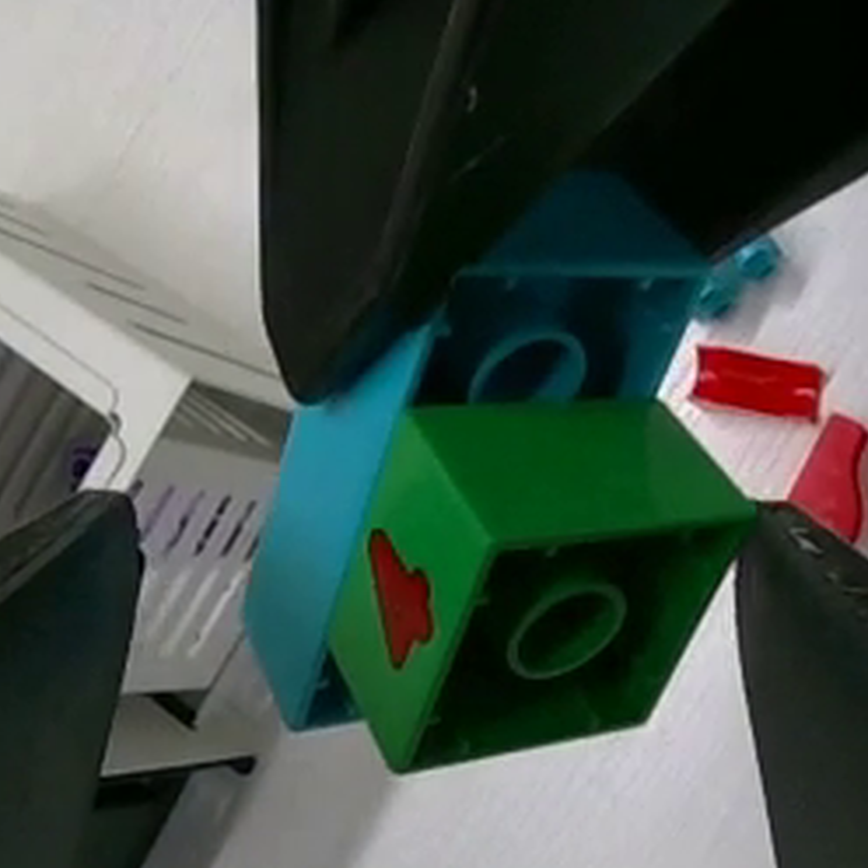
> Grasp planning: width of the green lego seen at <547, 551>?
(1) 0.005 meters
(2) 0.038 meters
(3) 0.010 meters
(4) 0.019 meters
2
